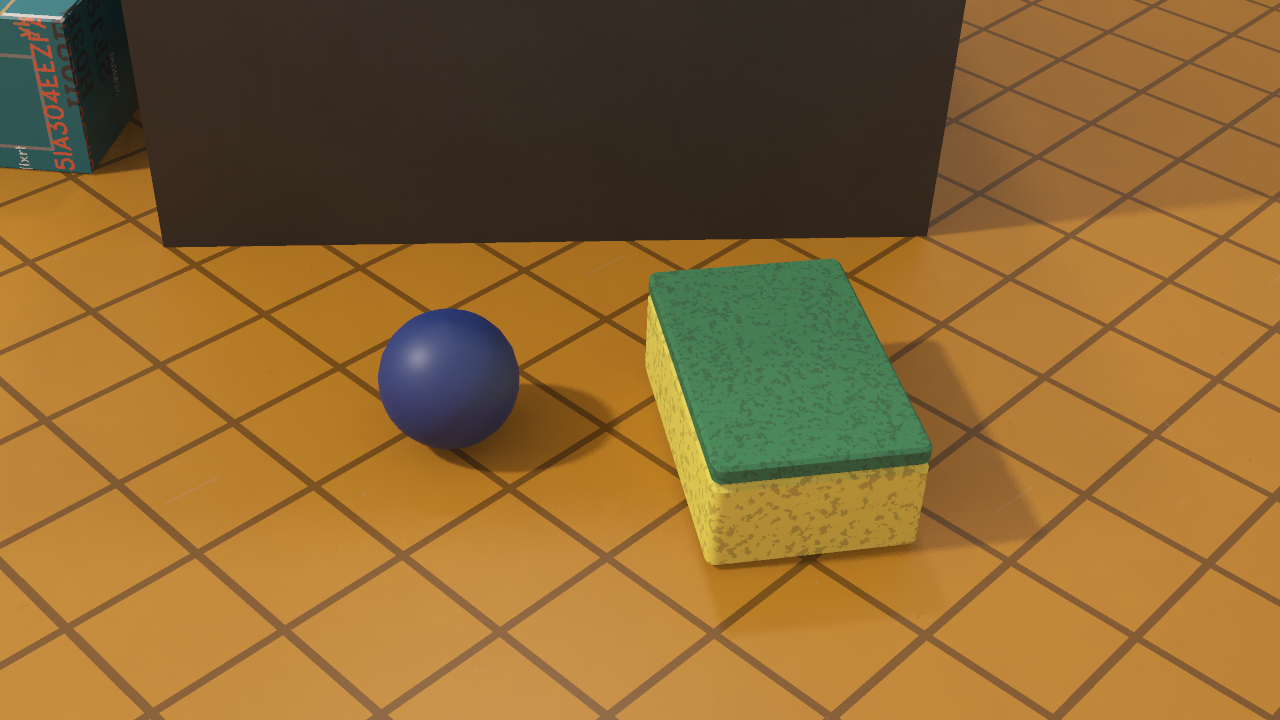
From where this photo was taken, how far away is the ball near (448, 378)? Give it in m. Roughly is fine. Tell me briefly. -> The ball near (448, 378) lies at roughly 0.44m from the camera.
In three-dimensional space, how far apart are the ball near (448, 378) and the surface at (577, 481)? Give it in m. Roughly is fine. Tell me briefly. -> The 3D distance between the ball near (448, 378) and the surface at (577, 481) comes to 0.05m.
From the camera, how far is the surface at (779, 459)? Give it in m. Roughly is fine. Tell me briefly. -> The surface at (779, 459) has a depth from the camera of 0.41m.
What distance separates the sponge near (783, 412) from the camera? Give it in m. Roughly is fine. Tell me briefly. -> In camera coordinates, the sponge near (783, 412) has a depth of 0.43m.
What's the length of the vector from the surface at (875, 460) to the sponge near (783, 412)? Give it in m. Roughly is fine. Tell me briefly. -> distance from the surface at (875, 460) to the sponge near (783, 412) is roughly 0.03m
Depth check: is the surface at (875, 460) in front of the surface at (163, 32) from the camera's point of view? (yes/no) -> yes
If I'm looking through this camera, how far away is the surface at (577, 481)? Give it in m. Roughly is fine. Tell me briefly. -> The z-distance from the camera to the surface at (577, 481) is 0.46m.
